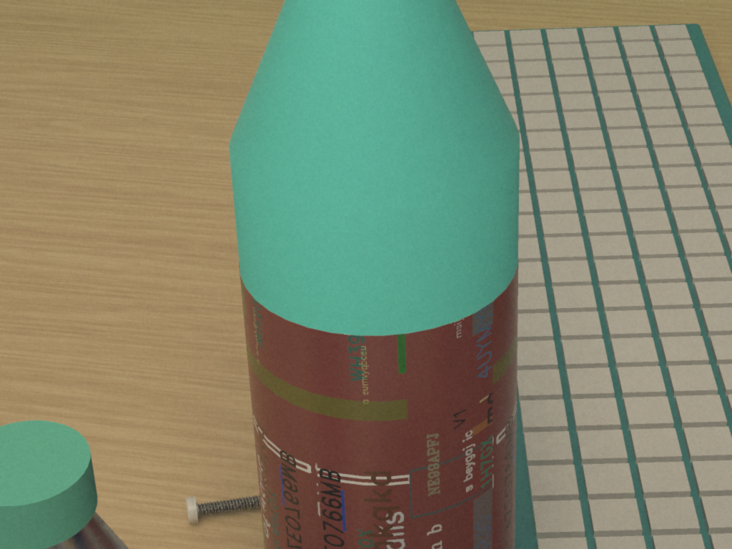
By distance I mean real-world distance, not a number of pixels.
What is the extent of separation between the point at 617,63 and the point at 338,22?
1.561ft

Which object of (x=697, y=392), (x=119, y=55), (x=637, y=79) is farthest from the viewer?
(x=119, y=55)

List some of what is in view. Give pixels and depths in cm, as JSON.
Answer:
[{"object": "keyboard", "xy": [621, 286], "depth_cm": 69.4}]

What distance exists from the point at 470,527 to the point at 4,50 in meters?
0.560

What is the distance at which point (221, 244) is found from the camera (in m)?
0.771

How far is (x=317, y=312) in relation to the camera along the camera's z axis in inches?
17.22

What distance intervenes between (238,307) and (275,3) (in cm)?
31.7

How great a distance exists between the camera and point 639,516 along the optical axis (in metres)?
0.576

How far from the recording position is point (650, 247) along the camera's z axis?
0.718 meters

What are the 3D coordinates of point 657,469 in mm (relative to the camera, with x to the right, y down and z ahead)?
(101, 67, 596)

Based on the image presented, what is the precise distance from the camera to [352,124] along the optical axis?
414 millimetres

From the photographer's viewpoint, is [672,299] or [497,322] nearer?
[497,322]

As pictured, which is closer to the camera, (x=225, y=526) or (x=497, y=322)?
(x=497, y=322)

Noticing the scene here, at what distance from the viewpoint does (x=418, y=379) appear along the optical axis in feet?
1.463

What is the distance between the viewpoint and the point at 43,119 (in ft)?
2.889

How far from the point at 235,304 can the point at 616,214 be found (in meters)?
0.168

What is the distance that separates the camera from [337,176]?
0.417 meters

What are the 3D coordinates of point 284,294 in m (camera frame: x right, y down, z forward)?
(-0.021, 0.005, 0.440)
